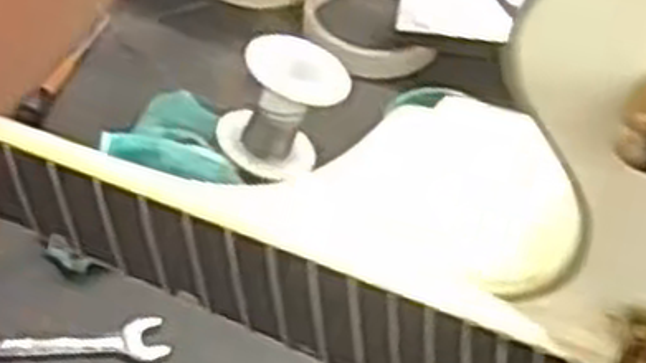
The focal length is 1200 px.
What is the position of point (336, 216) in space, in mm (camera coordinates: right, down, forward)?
(4, 11, 388)

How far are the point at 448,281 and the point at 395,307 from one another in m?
0.019

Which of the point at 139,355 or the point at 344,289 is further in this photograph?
the point at 139,355

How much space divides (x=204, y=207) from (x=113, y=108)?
281mm

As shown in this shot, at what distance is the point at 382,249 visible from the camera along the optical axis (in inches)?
14.84

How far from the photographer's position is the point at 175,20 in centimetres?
70.1

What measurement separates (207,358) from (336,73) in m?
0.162

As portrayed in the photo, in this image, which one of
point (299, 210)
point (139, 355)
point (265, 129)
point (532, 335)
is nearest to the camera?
point (532, 335)

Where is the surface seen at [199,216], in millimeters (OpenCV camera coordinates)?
(-41, 12, 395)

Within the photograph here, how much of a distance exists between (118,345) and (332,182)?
198 mm

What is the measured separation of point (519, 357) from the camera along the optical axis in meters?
0.352

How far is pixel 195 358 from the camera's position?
0.552m

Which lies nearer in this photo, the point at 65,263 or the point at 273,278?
the point at 273,278

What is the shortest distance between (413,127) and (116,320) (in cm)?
21.5

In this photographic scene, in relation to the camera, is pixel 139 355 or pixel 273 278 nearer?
pixel 273 278

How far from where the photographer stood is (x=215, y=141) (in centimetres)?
63.2

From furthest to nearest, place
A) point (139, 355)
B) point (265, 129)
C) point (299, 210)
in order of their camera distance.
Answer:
point (265, 129) → point (139, 355) → point (299, 210)

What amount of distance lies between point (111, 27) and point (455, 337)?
0.396 m

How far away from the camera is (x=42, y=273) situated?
22.93 inches

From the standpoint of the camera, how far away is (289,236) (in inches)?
15.09

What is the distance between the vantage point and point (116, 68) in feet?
2.221

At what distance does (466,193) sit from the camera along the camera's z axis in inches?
15.15

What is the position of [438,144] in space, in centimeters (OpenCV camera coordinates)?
(3.9, -1.2, 40.6)
